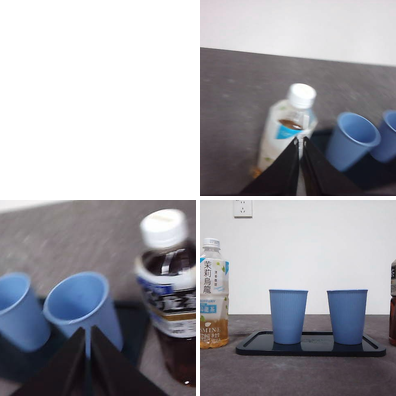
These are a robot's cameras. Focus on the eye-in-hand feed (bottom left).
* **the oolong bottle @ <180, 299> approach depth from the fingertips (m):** 0.10
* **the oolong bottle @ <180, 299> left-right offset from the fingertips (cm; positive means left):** -8
